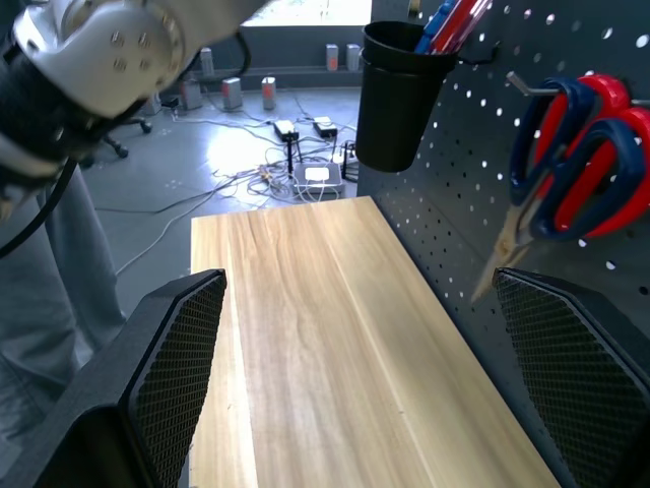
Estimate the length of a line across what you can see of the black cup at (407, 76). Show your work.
True span ≈ 13.7 cm
Edge pixels: (400, 170), (411, 25)
Span in the image = √((411 − 400)² + (170 − 25)²) = 145 px
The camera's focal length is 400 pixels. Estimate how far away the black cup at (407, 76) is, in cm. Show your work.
Distance = focal length × true span / span in the image = 400 × 13.7 / 145 = 37.8 cm
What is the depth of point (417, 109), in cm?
35.8
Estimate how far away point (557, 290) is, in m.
0.081
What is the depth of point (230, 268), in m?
0.537
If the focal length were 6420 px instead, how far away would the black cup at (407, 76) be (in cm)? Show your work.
Distance = focal length × true span / span in the image = 6420 × 13.7 / 145 = 606.6 cm
